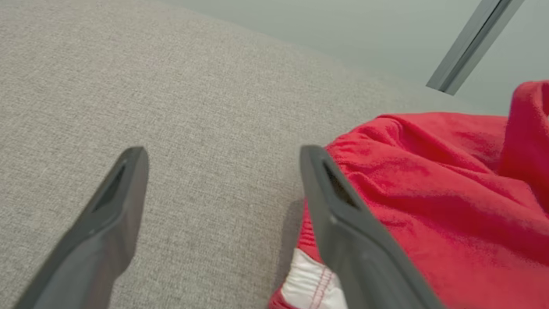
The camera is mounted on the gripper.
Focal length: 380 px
Q: How much distance lies between point [130, 101] and the garment at [479, 231], point to point?
[A] 343 mm
[B] 92 mm
[C] 221 mm
[D] 142 mm
A: [C] 221 mm
Q: Along the viewing direction, how far away is point [130, 101]?
[A] 161 mm
[B] 425 mm
[C] 262 mm
[D] 689 mm
A: [C] 262 mm
Q: Am I right that point [292, 5] is closer to the camera than the garment at [479, 231], or not?
[A] No
[B] Yes
A: [A] No
Q: How much larger is the depth of point [351, 107] than that of point [364, 172]?
[A] 300 mm
[B] 161 mm
A: [B] 161 mm
